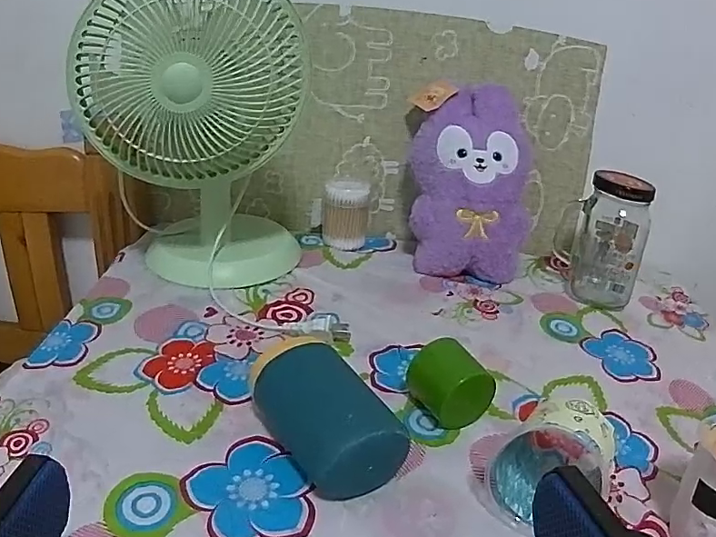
If a sheet were pulled sideways across the picture so it covered the green fan @ x=193, y=103 before the cotton-swab jar @ x=348, y=211, which side would it come from, right or left?
[A] right [B] left
Answer:
[B] left
To tow the green fan @ x=193, y=103 further from the centre of the photo, which side of it should the rope be tied to, left or right?
[A] left [B] right
Answer:
[A] left
If the arm slides the teal cup @ x=328, y=415 to the right in the image, does that move it toward or away from the small green cup @ x=449, y=381?
[A] away from [B] toward
Answer:
[B] toward
If the purple plush @ x=463, y=193 and the cotton-swab jar @ x=348, y=211 were packed in a box in reverse order from how the photo shows them, which side would the cotton-swab jar @ x=348, y=211 be on, left or right?
[A] right [B] left
Answer:
[A] right
If the camera photo were rotated 360 degrees, which side of the small green cup @ x=449, y=381 would the teal cup @ x=328, y=415 appear on: left or right?
[A] left [B] right
Answer:
[A] left
Cropping away the lower part of the picture bit by bit, which of the green fan @ x=193, y=103 or the teal cup @ x=328, y=415 is the last to remain?
[A] the teal cup [B] the green fan
Answer:
[B] the green fan
